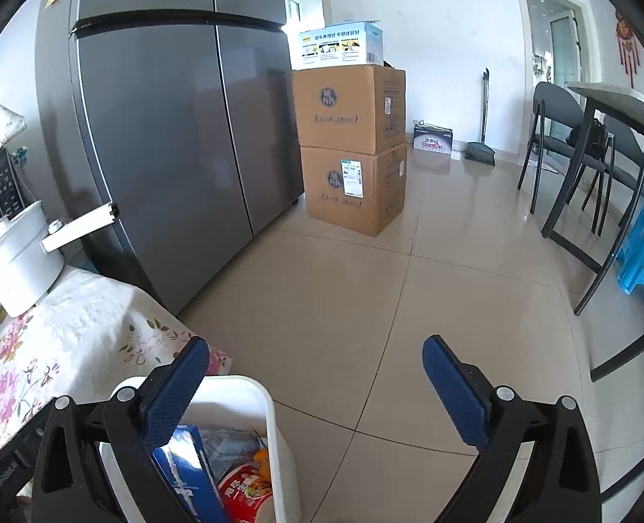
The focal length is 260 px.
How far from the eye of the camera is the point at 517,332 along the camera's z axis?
0.550 meters

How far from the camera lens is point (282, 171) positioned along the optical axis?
38.91 inches

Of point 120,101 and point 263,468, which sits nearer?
point 263,468

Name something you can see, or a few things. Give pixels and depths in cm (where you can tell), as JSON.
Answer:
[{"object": "grey fridge", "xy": [167, 136], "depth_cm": 48.5}, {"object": "blue stool", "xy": [642, 252]}, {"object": "bin", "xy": [270, 414], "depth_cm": 22.4}, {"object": "blue box", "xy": [188, 478]}, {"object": "dining table", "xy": [595, 136]}, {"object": "red cup", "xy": [244, 495]}]

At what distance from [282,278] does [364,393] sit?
0.426 meters

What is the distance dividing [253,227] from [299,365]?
1.724 feet

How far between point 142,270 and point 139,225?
0.105 m

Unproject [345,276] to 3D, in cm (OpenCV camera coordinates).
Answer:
(6.9, 4.3, 78.0)

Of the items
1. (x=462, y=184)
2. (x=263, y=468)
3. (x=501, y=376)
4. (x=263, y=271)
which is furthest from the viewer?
(x=462, y=184)

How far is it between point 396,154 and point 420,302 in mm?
533

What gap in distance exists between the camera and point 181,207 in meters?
0.581

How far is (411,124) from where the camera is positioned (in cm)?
201.8

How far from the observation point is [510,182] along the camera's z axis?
141.0 cm

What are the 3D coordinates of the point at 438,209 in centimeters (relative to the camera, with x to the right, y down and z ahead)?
(52.5, -23.4, 108.9)

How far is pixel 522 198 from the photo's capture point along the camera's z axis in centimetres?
121.3

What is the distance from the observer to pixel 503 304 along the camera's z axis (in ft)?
2.076

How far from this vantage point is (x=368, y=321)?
639mm

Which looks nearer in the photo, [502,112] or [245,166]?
[245,166]
